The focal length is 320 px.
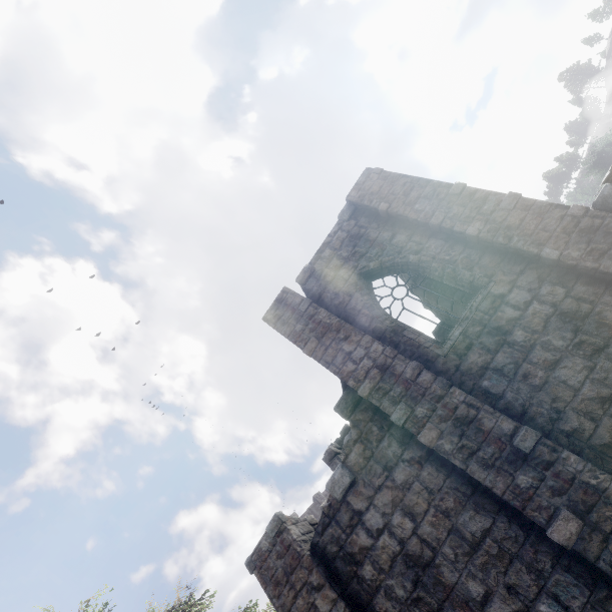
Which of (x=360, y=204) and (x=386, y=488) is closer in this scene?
(x=386, y=488)

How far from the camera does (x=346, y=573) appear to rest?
6517 mm

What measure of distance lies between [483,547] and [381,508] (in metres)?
1.89

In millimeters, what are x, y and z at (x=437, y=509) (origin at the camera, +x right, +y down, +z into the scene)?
(2587, 3981, 6177)

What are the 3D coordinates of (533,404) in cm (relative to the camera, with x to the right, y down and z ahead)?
(438, 188, 607)

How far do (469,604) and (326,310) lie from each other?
260 inches

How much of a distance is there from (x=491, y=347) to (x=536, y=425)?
5.45 feet

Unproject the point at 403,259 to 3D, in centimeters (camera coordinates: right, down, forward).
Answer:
(271, -127, 883)

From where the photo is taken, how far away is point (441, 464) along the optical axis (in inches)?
253

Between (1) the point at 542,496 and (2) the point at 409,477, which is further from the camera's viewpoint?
(2) the point at 409,477

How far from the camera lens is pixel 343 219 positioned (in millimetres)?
10420

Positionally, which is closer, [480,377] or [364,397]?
[480,377]

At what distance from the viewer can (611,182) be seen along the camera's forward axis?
698cm

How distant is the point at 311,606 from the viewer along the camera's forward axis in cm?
636

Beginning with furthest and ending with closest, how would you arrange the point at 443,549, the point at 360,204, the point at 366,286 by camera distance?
the point at 360,204
the point at 366,286
the point at 443,549

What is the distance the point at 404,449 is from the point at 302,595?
363 cm

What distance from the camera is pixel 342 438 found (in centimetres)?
1781

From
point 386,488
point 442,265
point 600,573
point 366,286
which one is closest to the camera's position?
point 600,573

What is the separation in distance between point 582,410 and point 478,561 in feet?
10.8

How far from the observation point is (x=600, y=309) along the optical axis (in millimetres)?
6168

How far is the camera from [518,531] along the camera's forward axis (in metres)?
5.50

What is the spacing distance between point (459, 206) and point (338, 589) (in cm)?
909

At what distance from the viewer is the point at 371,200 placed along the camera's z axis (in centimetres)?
977
